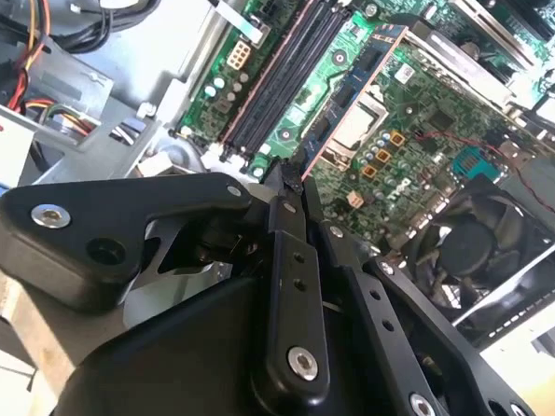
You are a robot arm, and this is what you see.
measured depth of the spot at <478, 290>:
9.6 inches
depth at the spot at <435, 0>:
10.5 inches
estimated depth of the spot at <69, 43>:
10.4 inches
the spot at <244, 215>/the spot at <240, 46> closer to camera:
the spot at <244, 215>
